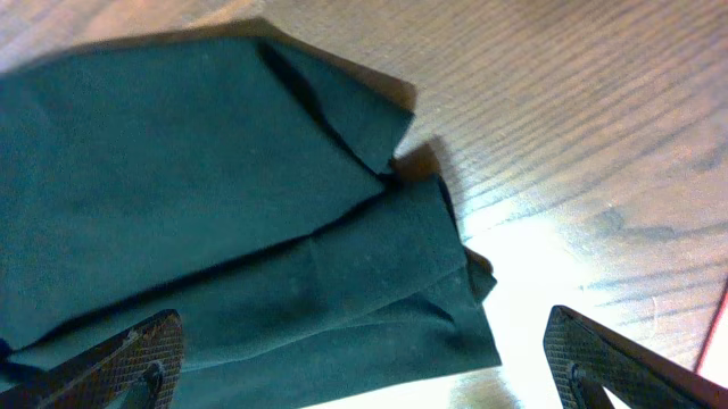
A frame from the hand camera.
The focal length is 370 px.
Is the black fabric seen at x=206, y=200 left or right of the gripper, and by how much (cm)?
Relative to the jaws, the side-to-side position of the black fabric is 10 cm to the left.
Please estimate how far the black fabric lies ahead of the gripper tips along its pointing axis. [cm]
The fingertips would come level with the black fabric after a forward move of 13 cm.
